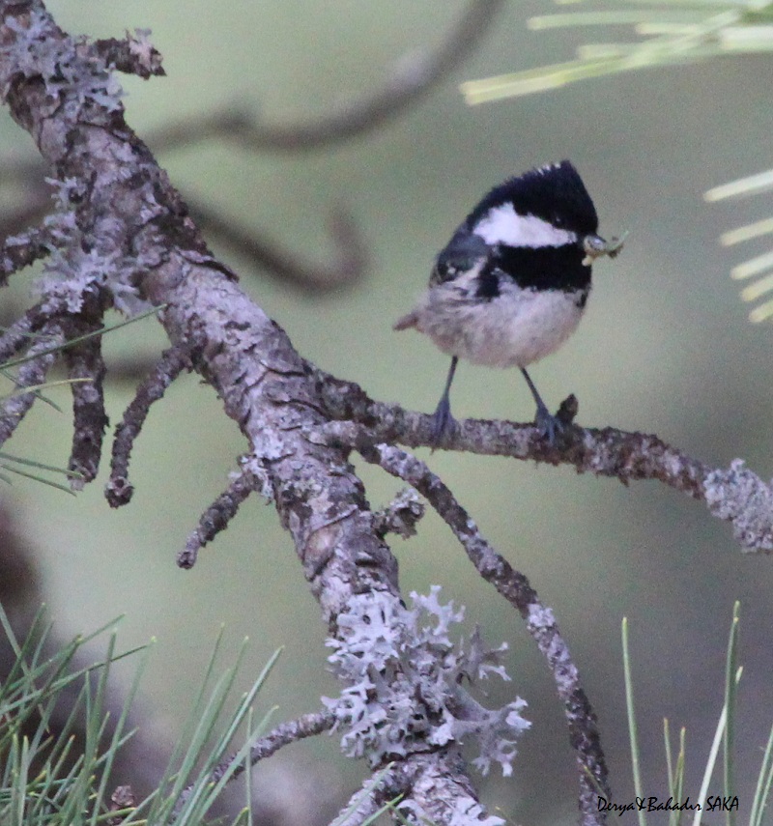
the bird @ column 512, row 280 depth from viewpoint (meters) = 0.38
